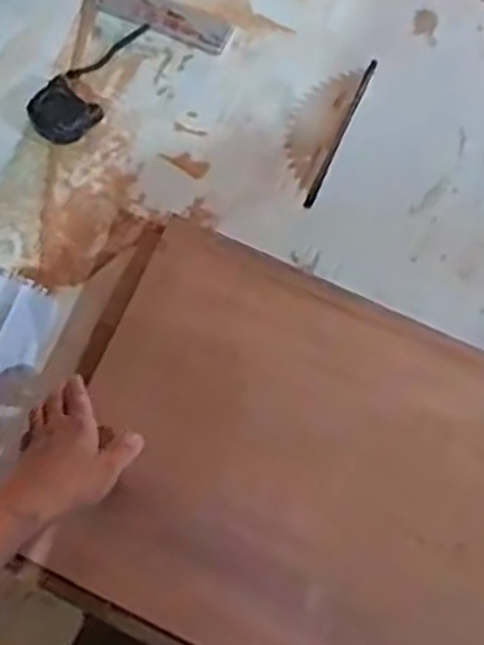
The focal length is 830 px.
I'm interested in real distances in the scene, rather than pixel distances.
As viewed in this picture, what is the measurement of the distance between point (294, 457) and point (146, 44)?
50.3 cm

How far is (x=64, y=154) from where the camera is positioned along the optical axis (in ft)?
2.960

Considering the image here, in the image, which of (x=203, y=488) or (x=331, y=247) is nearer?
(x=203, y=488)

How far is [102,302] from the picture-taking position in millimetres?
857

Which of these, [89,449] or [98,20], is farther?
[98,20]

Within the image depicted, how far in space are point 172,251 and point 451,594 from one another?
0.395 metres

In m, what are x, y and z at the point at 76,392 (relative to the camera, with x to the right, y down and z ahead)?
(-0.151, 0.063, 0.757)

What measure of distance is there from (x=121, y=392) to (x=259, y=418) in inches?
5.24

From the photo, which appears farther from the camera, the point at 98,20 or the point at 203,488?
the point at 98,20

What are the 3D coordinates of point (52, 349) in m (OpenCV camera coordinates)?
(-0.196, 0.028, 0.851)

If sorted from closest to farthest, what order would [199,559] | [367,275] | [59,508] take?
[59,508] < [199,559] < [367,275]

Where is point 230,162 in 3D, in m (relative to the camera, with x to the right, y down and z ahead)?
(-0.013, -0.179, 0.917)

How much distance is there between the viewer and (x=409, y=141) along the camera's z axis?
936 mm

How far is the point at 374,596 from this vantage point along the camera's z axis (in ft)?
2.486

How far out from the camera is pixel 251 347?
2.622 feet

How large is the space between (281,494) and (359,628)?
127mm

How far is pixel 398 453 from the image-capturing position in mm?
775

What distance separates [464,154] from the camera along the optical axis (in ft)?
3.066

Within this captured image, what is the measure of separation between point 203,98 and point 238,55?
0.232ft

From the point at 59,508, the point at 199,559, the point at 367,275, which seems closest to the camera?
the point at 59,508

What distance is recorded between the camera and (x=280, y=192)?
0.914 m

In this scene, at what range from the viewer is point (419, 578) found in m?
0.752

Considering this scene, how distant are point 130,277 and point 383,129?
336mm
